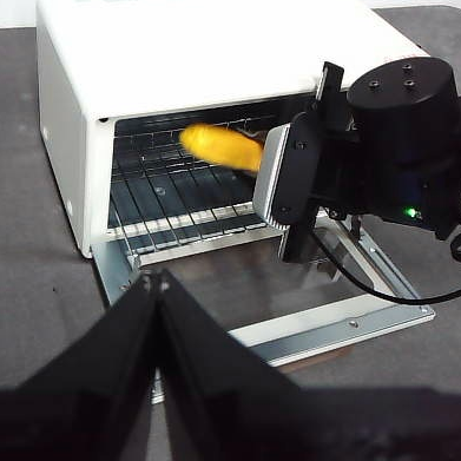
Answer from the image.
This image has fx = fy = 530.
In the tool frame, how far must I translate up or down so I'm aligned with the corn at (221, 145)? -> 60 millimeters down
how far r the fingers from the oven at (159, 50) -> around 383 millimeters
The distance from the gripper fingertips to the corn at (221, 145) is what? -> around 334 millimeters
